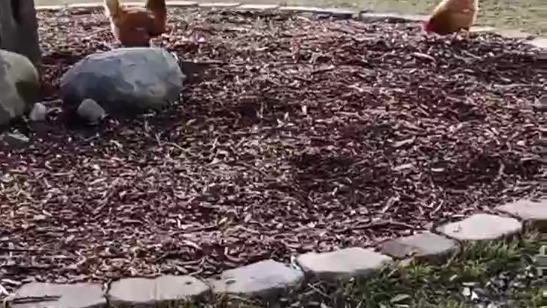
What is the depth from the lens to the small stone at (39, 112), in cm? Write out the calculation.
Edge pixels: (37, 102), (37, 121)
Physical size across the view ≈ 8.7 cm
Size in the image = 121 - 102 = 19 px
Focal length ≈ 930 px
Distance = focal length × physical size / size in the image = 930 × 8.7 / 19 = 425.8 cm
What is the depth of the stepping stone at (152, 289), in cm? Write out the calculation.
Edge pixels: (107, 294), (209, 288)
Physical size across the view ≈ 30.1 cm
Size in the image = √((209 - 107)² + (294 - 288)²) = 102 px
Distance = focal length × physical size / size in the image = 930 × 30.1 / 102 = 274.4 cm
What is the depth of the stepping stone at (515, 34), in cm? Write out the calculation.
Edge pixels: (495, 32), (531, 35)
Physical size across the view ≈ 22.4 cm
Size in the image = √((531 - 495)² + (35 - 32)²) = 36 px
Distance = focal length × physical size / size in the image = 930 × 22.4 / 36 = 578.7 cm
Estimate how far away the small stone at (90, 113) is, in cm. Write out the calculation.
Edge pixels: (81, 101), (102, 120)
Physical size across the view ≈ 12.6 cm
Size in the image = √((102 - 81)² + (120 - 101)²) = 28 px
Distance = focal length × physical size / size in the image = 930 × 12.6 / 28 = 418.5 cm
